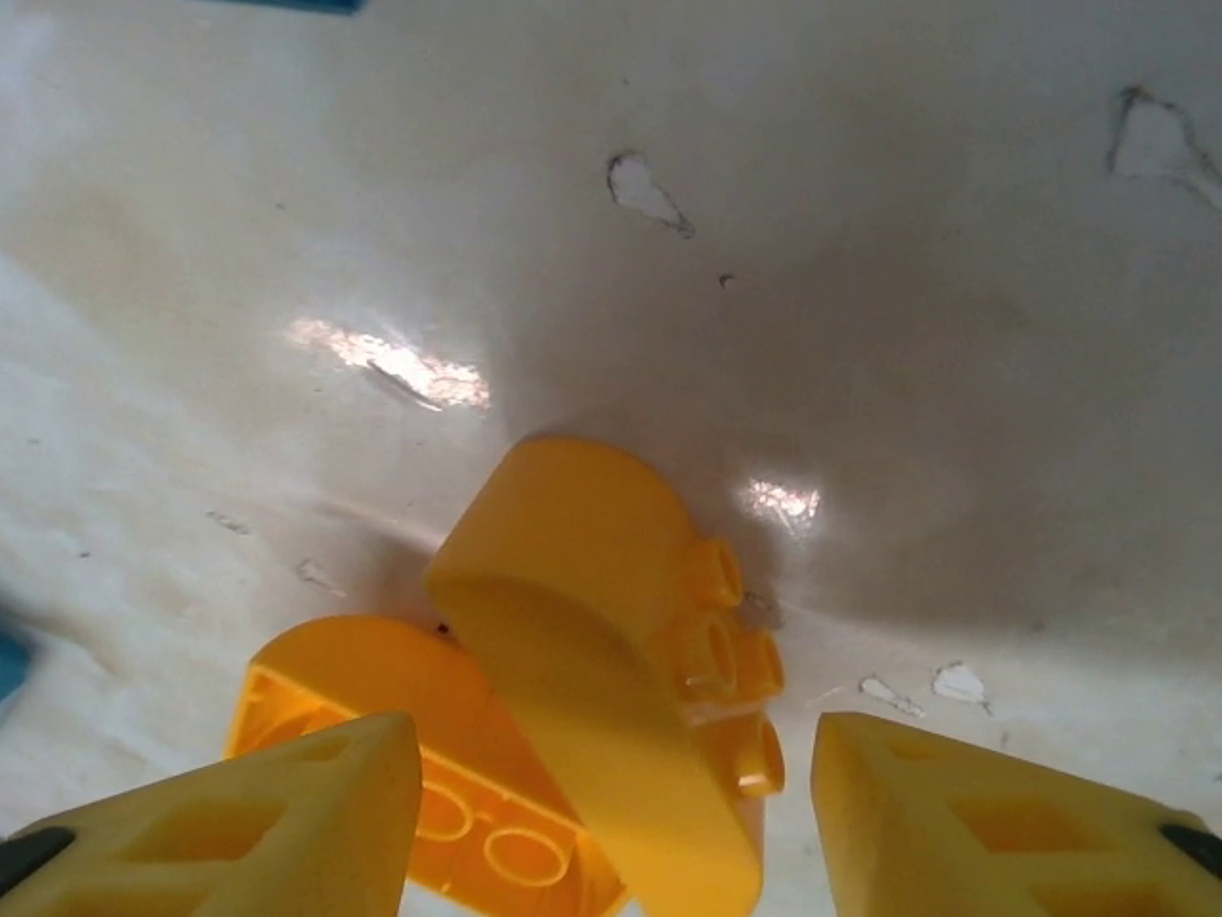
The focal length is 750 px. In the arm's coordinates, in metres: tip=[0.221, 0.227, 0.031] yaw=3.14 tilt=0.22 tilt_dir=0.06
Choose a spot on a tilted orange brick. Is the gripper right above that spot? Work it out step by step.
Tilted orange brick: at (594, 652)
Going straight down, the gripper lands at: (616, 750)
Gap right in the image ≈ -0.001 m
Gap up in the image ≈ 0.023 m
Image right, in the arm's axes = (cos(yaw), sin(yaw)) = (cos(3.14), sin(3.14)) = (-1.000, 0.002)
Image up, in the arm's axes = (-sin(yaw), cos(yaw)) = (-0.002, -1.000)
Move = gap right × image right + gap up × image up = -0.001 × (-1.000, 0.002) + 0.023 × (-0.002, -1.000) = (0.001, -0.023) m
Target = tip + move = (0.221, 0.227) + (0.001, -0.023) = (0.222, 0.204) m
Distance to move = √(0.001² + (-0.023)²) = 0.023 m
Lined up (within 0.02 m)? 0.023 ≥ 0.02, so no
